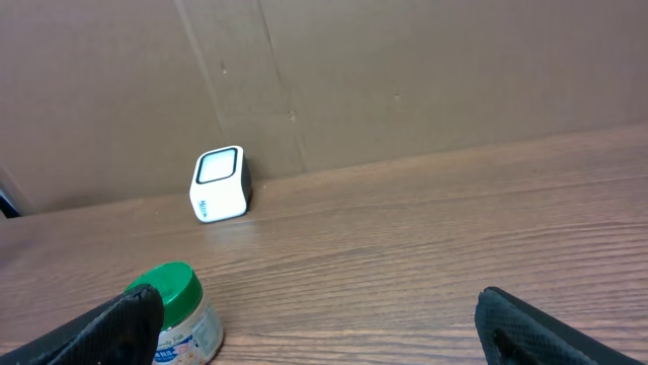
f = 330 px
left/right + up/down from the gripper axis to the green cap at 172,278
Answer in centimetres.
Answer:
Left 13.4 cm, then down 13.0 cm.
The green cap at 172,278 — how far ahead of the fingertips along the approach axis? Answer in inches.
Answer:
6.2 in.
